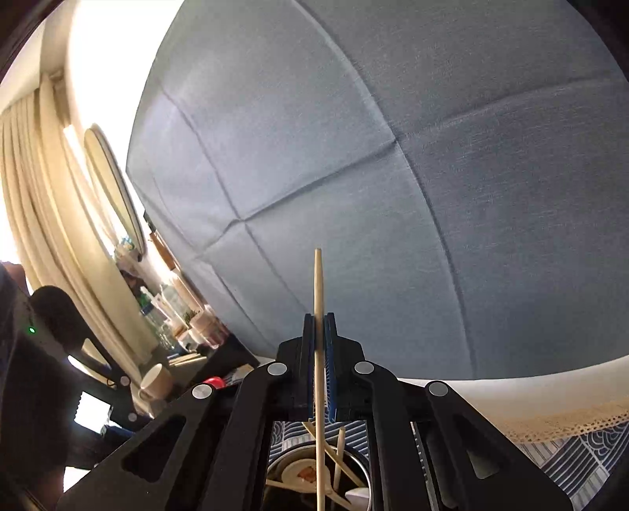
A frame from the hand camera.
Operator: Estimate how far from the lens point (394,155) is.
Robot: 154 millimeters
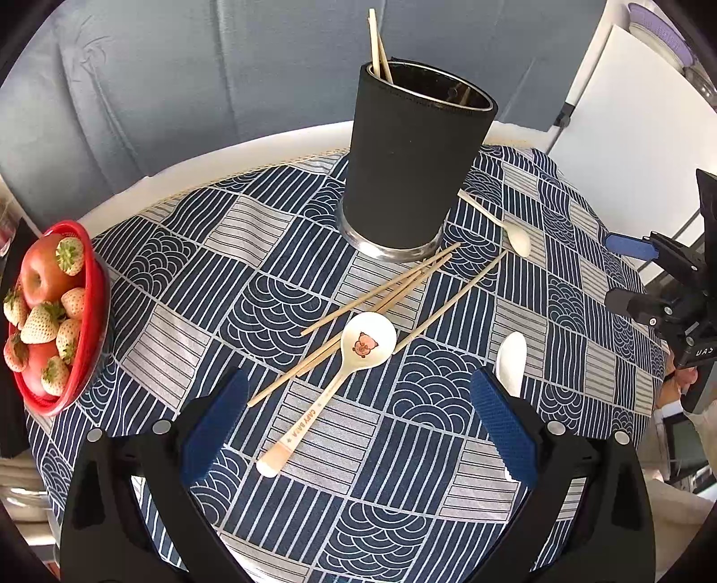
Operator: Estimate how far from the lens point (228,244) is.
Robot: 252 millimeters
